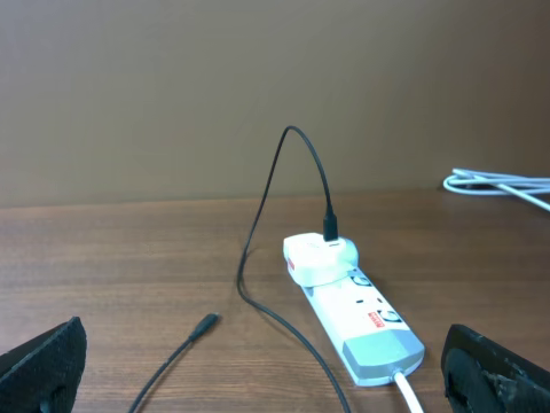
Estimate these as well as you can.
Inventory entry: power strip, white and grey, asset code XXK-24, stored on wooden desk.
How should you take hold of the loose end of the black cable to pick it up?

Gently, by its connector

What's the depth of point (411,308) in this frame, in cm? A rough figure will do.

37 centimetres

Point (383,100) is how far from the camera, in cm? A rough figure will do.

58 centimetres

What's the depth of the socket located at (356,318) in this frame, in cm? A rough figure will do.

33 centimetres

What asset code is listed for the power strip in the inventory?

The power strip's asset code is XXK-24.

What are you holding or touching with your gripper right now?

Nothing, the gripper is open

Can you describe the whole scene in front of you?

A white and grey power strip lies on a brown wood-grain surface, with a white adapter plugged into it and a black cable running from the adapter. The cable's other connector rests loose on the surface to the left. A bundle of white cable sits at the right, and a plain beige-brown wall is behind.

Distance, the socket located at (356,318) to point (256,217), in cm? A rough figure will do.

27 centimetres

